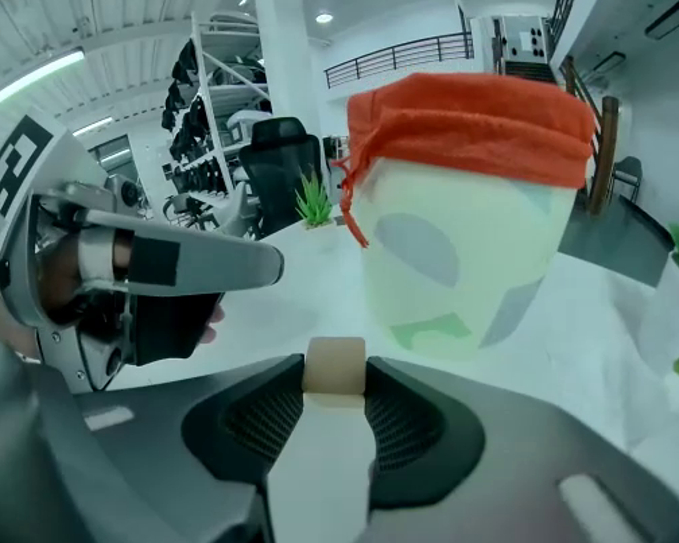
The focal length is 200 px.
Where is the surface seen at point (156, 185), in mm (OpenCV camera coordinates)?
(-3919, -1786, 3267)

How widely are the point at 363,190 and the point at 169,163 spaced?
5.341 meters

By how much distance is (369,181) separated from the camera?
115mm

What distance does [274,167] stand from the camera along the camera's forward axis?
3.824 ft

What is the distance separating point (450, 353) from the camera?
0.148 meters

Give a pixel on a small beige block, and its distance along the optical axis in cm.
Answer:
[334,361], 11.0 cm

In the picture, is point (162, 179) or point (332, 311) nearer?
point (332, 311)

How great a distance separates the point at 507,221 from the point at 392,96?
8.1 centimetres

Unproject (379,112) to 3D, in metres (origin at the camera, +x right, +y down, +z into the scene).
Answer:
(0.020, -0.078, 0.083)

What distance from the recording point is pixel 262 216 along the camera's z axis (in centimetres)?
125.9

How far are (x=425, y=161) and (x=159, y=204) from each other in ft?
16.564

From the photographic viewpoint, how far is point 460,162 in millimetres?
73

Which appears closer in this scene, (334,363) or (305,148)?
(334,363)

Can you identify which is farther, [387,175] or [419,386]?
[387,175]

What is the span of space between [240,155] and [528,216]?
1.396 m

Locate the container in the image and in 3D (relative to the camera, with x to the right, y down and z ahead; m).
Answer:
(472, 241), at (0.069, -0.015, 0.094)

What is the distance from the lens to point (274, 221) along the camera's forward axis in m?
1.289

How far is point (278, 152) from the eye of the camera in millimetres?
1129

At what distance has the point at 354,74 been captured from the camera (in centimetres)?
411.8
